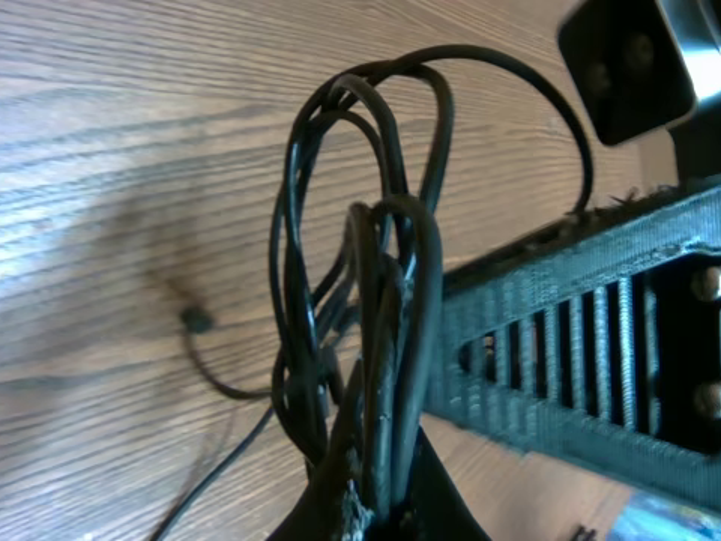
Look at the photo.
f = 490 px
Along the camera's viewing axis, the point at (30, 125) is 8.7in out.
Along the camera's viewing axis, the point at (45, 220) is 8.8in out.
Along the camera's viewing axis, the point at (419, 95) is 16.1in out.
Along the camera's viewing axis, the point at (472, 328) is 3.6in out.
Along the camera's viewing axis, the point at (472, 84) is 18.4in out.
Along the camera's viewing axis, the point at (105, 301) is 9.4in out.
